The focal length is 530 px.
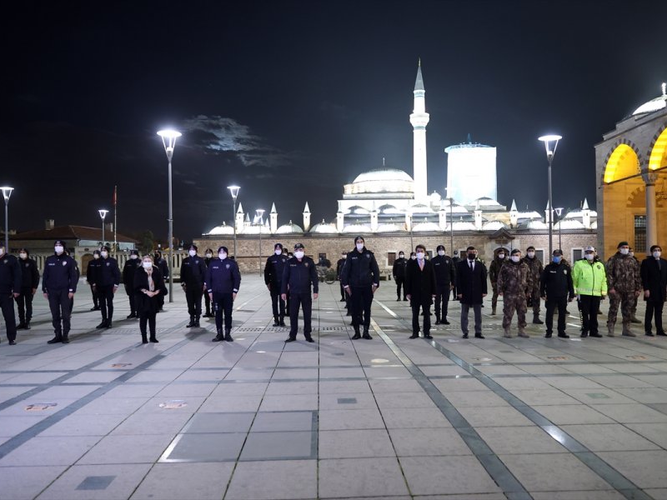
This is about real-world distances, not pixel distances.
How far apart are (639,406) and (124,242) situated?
62.5 metres

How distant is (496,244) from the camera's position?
4439cm

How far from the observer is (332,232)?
50.1 metres

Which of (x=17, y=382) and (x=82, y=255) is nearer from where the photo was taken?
(x=17, y=382)

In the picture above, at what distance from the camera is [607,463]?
3.48 metres

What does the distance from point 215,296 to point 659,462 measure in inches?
281

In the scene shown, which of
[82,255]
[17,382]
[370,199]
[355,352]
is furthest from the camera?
[370,199]

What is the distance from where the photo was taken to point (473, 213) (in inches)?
2125

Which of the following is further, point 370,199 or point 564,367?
point 370,199

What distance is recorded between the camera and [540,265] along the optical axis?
11.1 metres

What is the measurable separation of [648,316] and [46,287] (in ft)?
34.1

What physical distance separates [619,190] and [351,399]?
2977cm

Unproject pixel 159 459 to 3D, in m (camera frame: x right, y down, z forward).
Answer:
(-1.19, 1.44, 3.69)

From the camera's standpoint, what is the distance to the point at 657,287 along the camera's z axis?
30.3ft

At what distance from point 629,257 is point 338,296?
1230 centimetres

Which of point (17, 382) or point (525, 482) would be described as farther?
point (17, 382)

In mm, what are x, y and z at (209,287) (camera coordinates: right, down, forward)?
(-2134, 641, 9264)

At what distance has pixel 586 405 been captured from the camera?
485 centimetres

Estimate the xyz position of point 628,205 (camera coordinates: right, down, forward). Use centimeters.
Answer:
(1706, -258, 3033)

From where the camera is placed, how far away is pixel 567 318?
11916mm

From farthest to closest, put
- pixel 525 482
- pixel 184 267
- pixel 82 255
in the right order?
pixel 82 255 → pixel 184 267 → pixel 525 482

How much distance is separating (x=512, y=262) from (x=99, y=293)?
837 centimetres

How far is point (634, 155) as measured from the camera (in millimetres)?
29380
